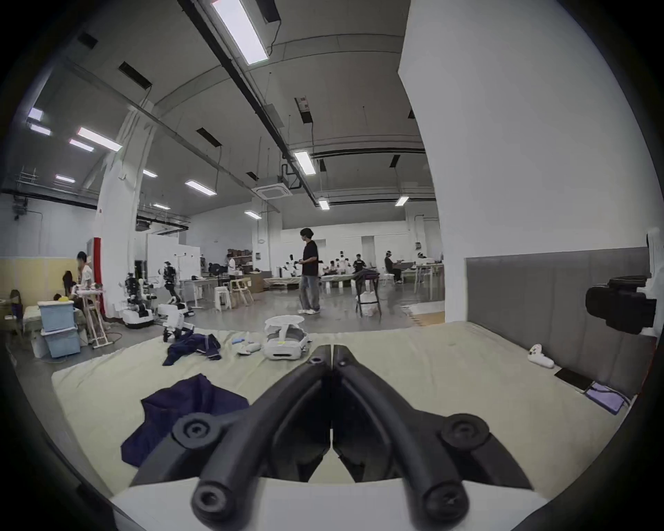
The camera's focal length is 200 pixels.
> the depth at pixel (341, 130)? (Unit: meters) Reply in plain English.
Depth: 5.30 metres.
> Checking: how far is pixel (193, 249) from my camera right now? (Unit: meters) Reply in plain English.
The depth is 4.94 metres.
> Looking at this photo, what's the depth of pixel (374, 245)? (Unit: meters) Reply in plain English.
It's about 7.90 metres away.
